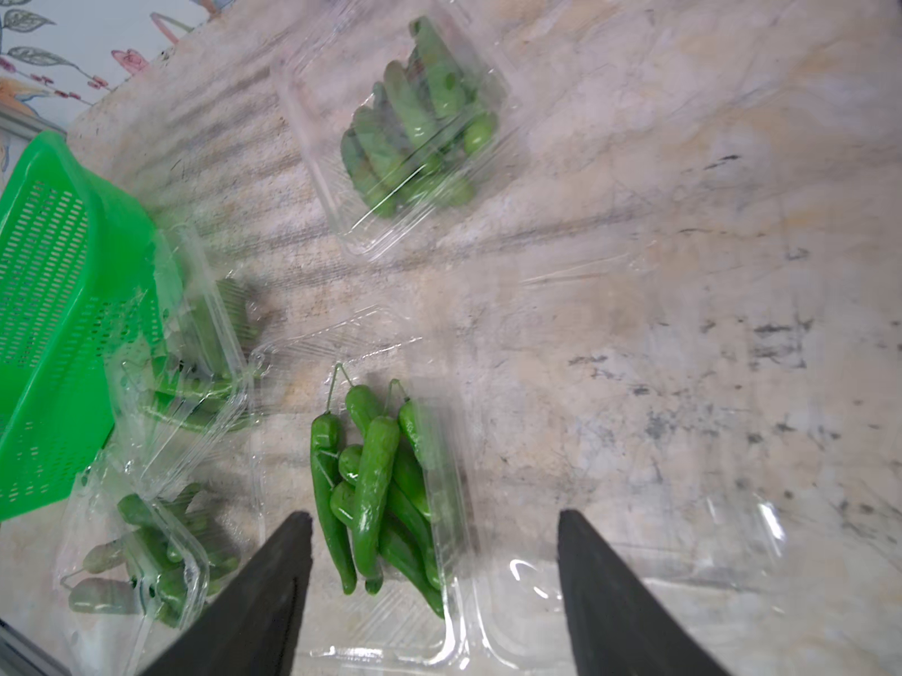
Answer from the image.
Query: Which half of the photo could you skip when looking for the part of the green basket at [19, 423], right or left?
Result: Right
Query: Of left or right, which half of the picture contains the part of the green basket at [19, 423]?
Result: Left
